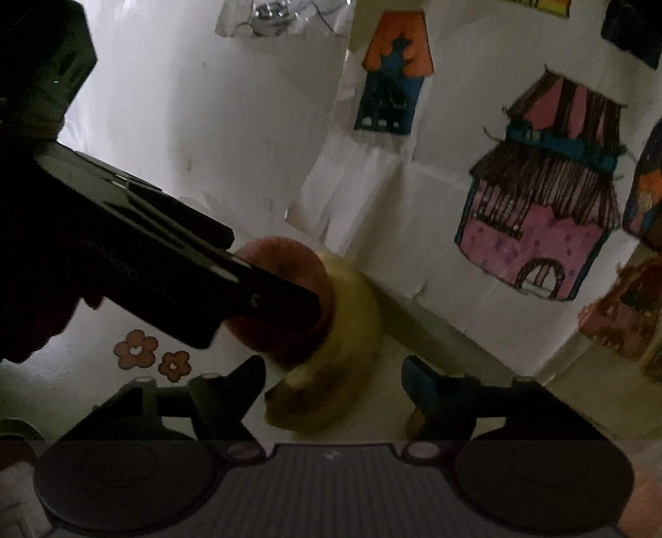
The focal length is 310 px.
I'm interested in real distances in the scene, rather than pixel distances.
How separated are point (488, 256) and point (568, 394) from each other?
0.098 m

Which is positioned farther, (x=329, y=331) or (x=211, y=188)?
(x=211, y=188)

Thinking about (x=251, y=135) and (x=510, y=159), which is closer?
(x=510, y=159)

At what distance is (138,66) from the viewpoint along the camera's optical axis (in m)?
0.317

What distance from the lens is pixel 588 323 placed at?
114mm

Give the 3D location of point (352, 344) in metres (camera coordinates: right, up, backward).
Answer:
(0.010, -0.030, -0.162)

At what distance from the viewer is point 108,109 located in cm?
47.5

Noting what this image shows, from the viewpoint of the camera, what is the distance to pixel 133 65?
1.071ft

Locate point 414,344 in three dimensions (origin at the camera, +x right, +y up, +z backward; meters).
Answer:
(0.054, -0.037, -0.196)

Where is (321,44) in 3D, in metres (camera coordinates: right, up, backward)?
(-0.007, 0.159, -0.153)

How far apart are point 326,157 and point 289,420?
0.159 m

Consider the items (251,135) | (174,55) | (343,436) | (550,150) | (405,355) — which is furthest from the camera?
(174,55)

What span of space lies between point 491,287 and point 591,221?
2.61 inches

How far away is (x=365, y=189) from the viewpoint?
17.4cm

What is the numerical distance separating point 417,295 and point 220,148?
22.9 cm

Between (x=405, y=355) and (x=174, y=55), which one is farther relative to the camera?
(x=174, y=55)

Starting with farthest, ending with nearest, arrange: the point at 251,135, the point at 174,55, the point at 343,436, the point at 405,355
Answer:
1. the point at 174,55
2. the point at 251,135
3. the point at 405,355
4. the point at 343,436

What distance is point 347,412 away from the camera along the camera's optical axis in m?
0.159

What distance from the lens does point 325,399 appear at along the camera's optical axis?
5.68 inches

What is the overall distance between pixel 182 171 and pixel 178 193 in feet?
0.117

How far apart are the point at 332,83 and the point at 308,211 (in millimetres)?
88

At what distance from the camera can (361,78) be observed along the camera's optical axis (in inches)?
5.92

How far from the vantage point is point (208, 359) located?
0.170 metres
